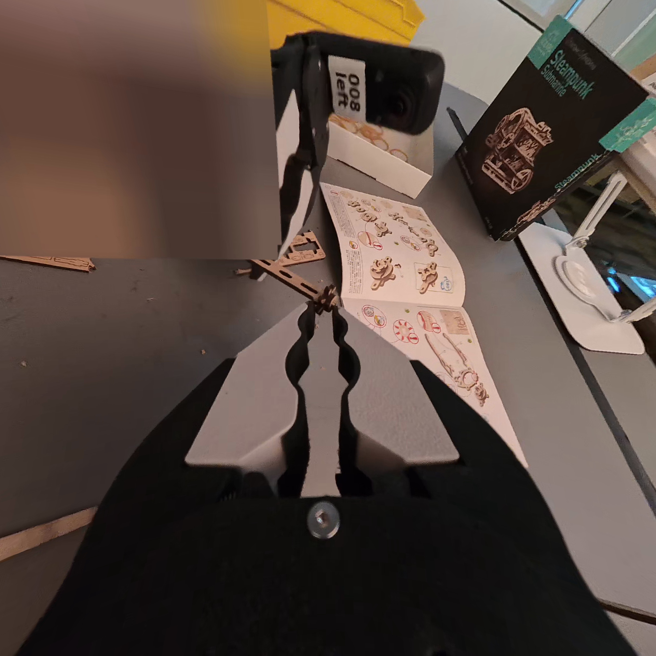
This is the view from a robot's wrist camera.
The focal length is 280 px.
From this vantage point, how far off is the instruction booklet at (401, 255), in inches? Measured from the camera, the instruction booklet at (401, 255) is 10.5 in away.
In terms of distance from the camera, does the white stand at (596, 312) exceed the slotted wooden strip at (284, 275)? Yep
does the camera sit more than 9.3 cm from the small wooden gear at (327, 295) Yep
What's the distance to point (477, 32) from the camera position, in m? Along the camera's viewing axis, point (477, 32) is 2.213 m out.
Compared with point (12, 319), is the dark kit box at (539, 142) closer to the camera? Nope
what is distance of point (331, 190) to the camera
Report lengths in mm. The distance from the camera to point (331, 190) is 296 mm.
